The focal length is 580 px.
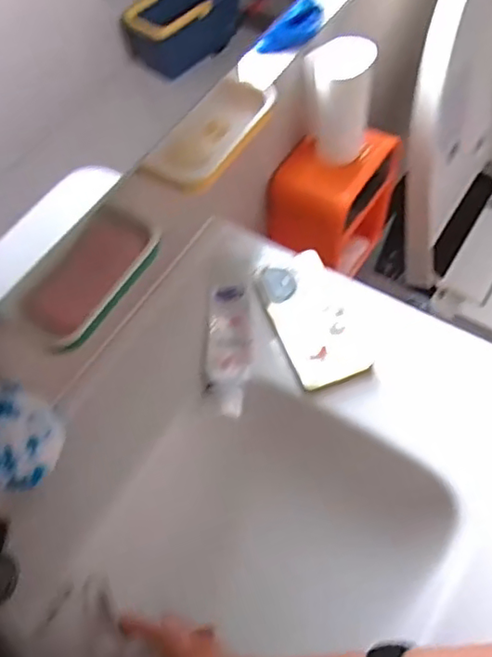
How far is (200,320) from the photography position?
0.639 meters

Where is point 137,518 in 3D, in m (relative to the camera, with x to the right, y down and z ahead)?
(-0.110, 0.192, 0.578)

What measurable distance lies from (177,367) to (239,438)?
0.329ft

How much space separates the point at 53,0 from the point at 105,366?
65.28 inches

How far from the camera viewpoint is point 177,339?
0.633 m

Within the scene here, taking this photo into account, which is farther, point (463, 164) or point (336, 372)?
point (463, 164)

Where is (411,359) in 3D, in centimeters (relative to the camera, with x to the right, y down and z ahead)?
(17.0, 3.2, 59.6)

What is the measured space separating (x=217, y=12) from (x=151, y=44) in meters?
0.260

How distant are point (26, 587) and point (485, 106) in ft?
3.605

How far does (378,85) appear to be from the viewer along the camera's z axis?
100.8 centimetres

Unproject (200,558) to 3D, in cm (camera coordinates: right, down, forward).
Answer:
(-4.7, 23.6, 58.5)

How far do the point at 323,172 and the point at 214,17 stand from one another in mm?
1643

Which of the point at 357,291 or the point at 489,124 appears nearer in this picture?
the point at 357,291

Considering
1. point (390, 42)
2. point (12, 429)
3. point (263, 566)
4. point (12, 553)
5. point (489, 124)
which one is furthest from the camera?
point (489, 124)

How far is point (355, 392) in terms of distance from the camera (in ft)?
1.918

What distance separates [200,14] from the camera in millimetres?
2144

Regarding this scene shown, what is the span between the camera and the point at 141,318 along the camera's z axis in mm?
643

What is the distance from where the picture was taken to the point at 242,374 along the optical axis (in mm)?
595

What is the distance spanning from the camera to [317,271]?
0.654 m

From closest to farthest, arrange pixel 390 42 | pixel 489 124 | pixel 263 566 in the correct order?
pixel 263 566
pixel 390 42
pixel 489 124

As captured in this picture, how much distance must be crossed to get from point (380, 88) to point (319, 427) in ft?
2.205

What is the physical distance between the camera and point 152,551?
0.575 m

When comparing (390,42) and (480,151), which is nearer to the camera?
(390,42)
